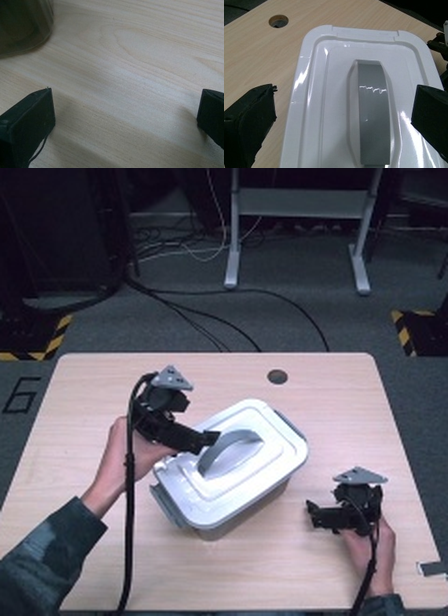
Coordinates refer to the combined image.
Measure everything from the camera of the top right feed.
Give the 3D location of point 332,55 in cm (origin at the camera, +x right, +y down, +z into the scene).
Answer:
(-0.4, -3.6, 21.5)

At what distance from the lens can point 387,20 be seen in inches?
18.15

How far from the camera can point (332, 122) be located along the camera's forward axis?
171 millimetres

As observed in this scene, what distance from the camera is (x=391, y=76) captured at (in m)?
0.211

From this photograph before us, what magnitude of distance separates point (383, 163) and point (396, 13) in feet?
1.466

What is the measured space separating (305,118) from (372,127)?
0.225 ft

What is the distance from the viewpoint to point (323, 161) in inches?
6.06

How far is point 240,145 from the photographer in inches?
2.47

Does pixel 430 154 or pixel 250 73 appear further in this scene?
pixel 250 73

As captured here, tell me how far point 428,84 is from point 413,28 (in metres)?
0.306

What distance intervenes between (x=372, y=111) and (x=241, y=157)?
0.360ft

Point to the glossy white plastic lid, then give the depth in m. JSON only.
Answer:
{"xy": [319, 88], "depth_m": 0.193}

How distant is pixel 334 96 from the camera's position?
186mm

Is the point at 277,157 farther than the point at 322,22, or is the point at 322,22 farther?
the point at 322,22

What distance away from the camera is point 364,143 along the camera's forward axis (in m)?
0.143

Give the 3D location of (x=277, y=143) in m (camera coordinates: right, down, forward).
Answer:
(-0.097, 0.099, 0.278)

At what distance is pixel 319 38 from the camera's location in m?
0.224
